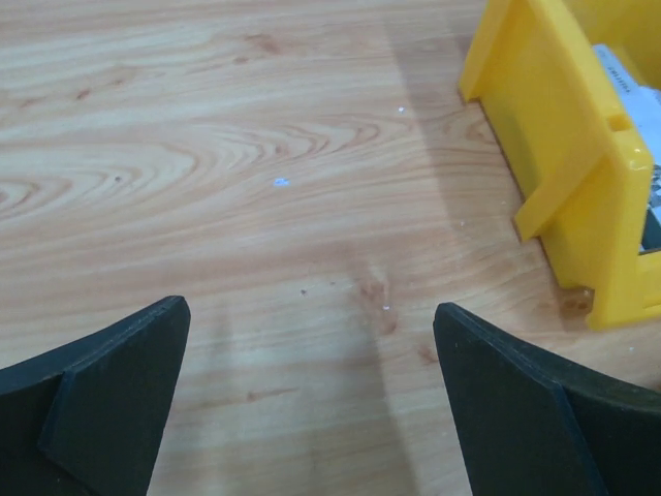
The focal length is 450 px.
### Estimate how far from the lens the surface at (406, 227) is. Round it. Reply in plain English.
0.22m.

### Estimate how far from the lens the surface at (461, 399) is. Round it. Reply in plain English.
0.13m.

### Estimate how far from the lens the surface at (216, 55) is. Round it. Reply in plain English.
0.27m.

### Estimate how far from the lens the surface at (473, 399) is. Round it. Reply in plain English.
0.12m.

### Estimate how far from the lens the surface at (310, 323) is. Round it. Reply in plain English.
0.20m.

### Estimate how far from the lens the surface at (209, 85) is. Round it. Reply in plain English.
0.26m.

